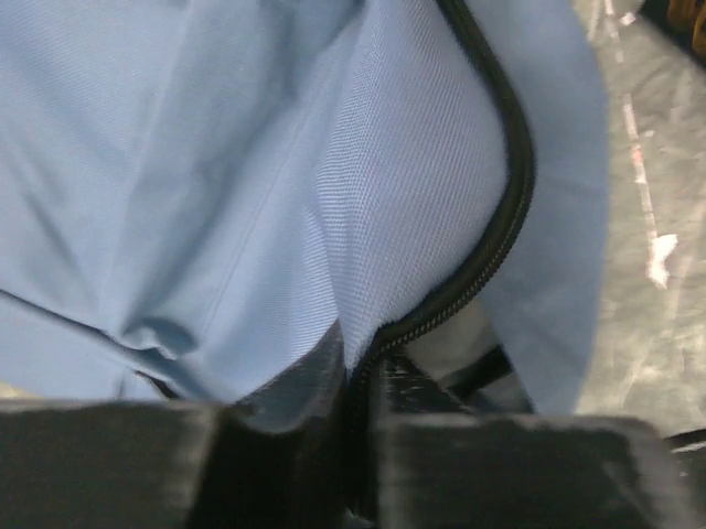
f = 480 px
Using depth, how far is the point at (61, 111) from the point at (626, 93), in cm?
28 cm.

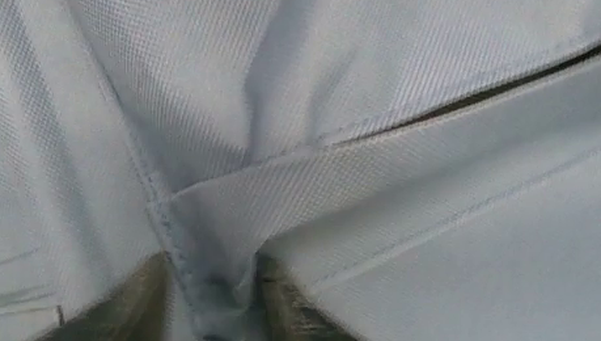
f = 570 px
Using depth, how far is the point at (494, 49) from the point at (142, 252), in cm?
10 cm.

